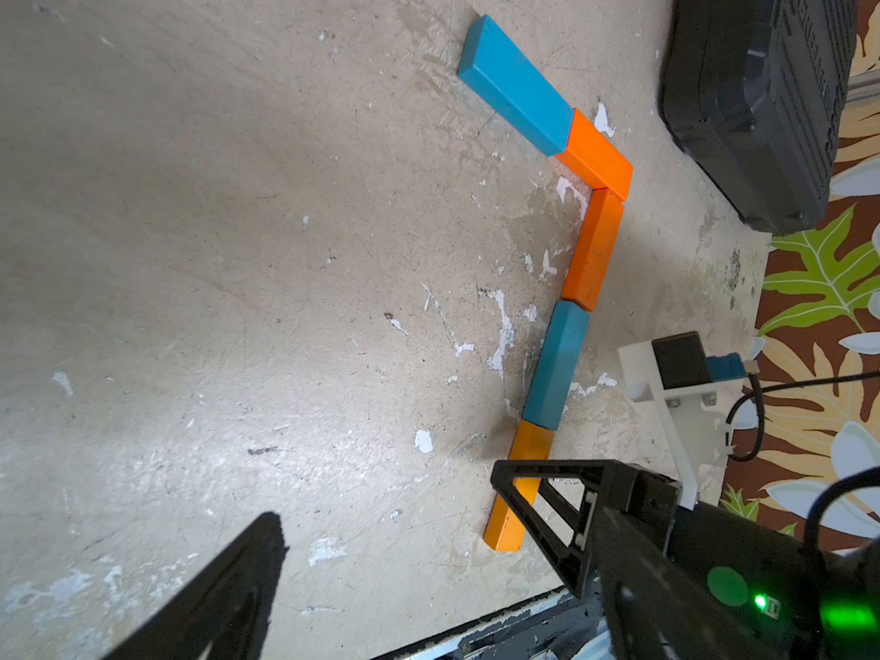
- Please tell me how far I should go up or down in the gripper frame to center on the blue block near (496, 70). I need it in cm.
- Up by 11.4 cm.
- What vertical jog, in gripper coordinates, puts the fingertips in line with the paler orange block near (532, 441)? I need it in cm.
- Down by 10.8 cm.
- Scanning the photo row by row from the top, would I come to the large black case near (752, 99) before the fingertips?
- Yes.
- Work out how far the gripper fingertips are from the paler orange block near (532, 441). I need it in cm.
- Approx. 19.2 cm.
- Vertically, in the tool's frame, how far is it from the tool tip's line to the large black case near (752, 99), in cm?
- Up by 10.5 cm.
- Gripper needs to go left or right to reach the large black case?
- Right.
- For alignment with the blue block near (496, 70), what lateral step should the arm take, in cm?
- Right by 3.0 cm.
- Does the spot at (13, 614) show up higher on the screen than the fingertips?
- No.
